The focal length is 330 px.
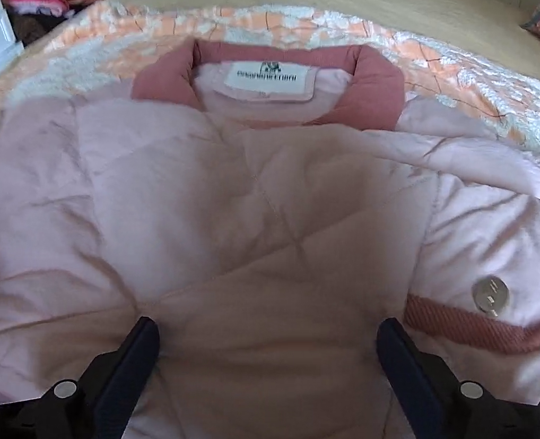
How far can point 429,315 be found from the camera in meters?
0.100

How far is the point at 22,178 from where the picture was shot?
138 millimetres

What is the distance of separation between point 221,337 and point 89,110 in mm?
159

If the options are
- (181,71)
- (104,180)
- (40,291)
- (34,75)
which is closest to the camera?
(40,291)

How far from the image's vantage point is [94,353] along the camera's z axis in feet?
0.297

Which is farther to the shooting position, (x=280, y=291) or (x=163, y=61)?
(x=163, y=61)

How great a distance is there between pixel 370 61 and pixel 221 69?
0.442 feet

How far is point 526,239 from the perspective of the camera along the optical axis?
0.327 ft

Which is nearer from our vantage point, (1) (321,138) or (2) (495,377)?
(2) (495,377)

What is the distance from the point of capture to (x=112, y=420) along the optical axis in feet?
0.204

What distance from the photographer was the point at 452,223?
0.374ft

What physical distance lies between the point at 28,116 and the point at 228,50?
0.661 ft

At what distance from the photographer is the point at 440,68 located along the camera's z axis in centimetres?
32.7

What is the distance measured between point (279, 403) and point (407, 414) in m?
0.038

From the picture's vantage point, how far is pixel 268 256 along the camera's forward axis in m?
0.116

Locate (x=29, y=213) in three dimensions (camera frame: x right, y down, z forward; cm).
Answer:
(-11.2, -0.4, 12.2)

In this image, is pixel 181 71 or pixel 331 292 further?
pixel 181 71

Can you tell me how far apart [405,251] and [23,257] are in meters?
0.155

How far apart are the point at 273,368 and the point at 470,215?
0.095 meters

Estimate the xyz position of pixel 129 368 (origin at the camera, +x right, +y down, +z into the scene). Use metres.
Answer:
(-0.039, 0.041, 0.077)

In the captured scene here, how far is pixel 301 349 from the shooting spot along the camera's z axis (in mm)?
96

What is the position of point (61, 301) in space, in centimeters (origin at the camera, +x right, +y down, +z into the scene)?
(-7.7, 2.9, 9.9)

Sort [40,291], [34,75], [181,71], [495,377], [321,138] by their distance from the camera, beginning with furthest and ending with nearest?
[34,75] → [181,71] → [321,138] → [40,291] → [495,377]
